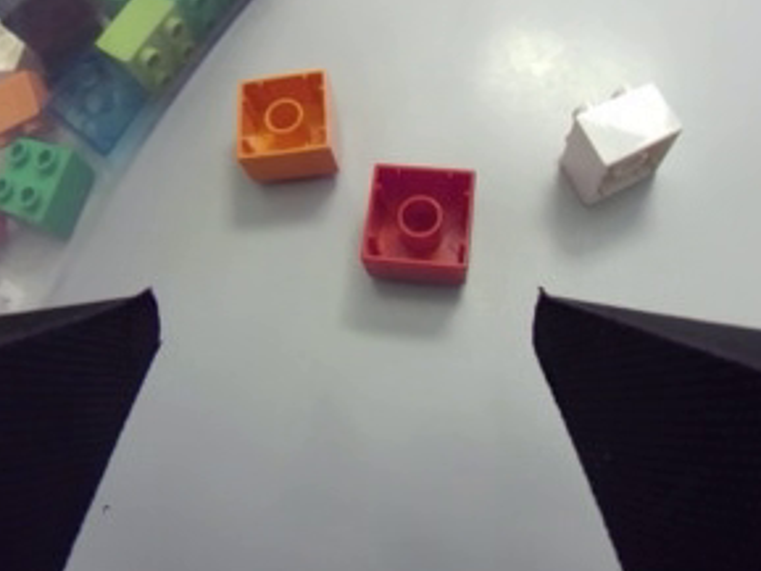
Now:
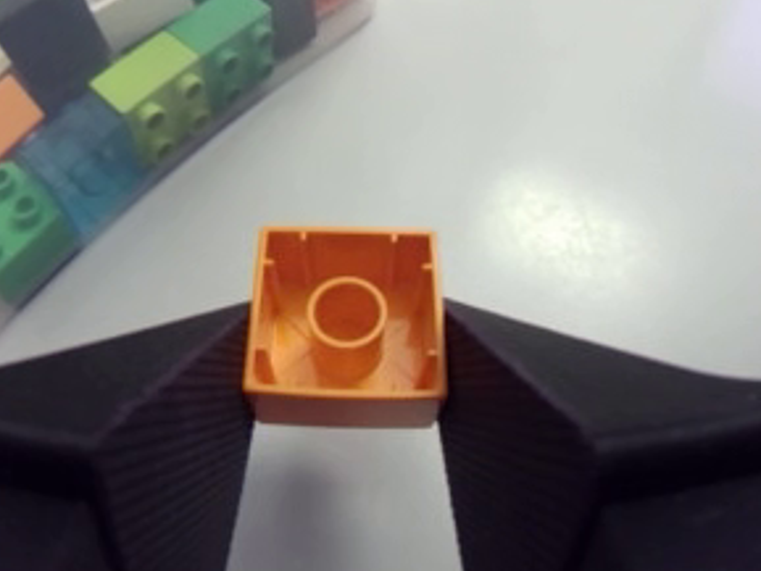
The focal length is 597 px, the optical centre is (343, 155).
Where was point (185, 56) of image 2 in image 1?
[164, 4]
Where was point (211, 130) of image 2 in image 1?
[199, 55]
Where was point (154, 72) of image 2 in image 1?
[143, 23]
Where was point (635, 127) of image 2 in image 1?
out of view
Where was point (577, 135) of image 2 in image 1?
out of view
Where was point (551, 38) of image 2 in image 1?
out of view
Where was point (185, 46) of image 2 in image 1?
out of view
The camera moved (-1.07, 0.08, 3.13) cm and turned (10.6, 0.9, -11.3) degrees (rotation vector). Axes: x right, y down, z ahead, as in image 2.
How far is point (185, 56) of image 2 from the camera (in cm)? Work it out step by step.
Same point in image 1: (164, 4)
Lens distortion: too large to triangulate
Estimated depth ~ 16.8 cm
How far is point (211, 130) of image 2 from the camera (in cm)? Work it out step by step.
Same point in image 1: (199, 55)
Lens distortion: small
Without the rotation = (199, 55) rotated by (-10.6, -0.9, 11.3) degrees = (203, 139)
Parallax in y = 139 - 130 = 9 px, too small to triangulate
Estimated depth ~ 20.0 cm
